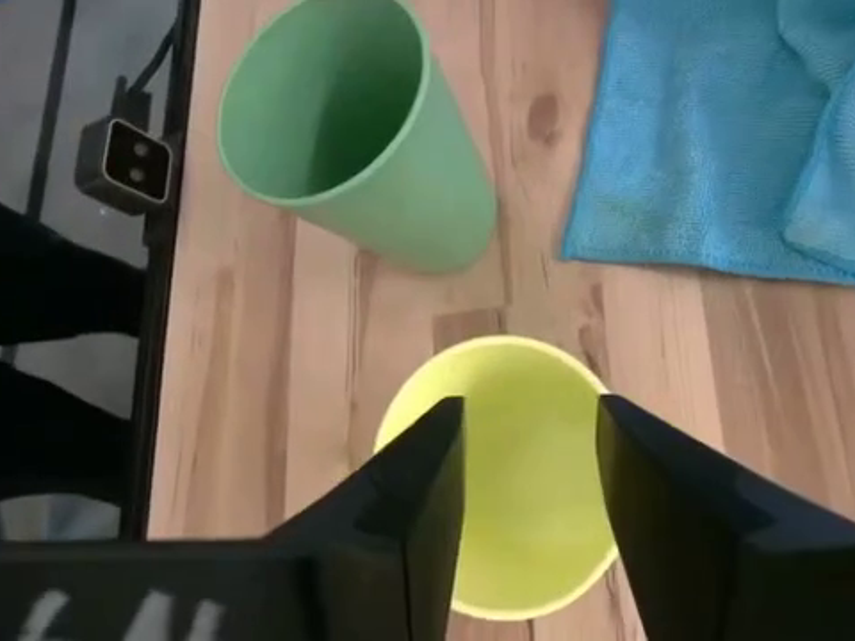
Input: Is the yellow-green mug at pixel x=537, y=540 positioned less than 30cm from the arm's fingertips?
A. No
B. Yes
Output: B
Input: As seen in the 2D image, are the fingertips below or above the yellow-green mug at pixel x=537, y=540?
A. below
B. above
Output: B
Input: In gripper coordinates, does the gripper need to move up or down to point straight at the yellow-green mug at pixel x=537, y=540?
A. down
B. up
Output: A
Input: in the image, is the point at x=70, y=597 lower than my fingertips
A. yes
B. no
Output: A
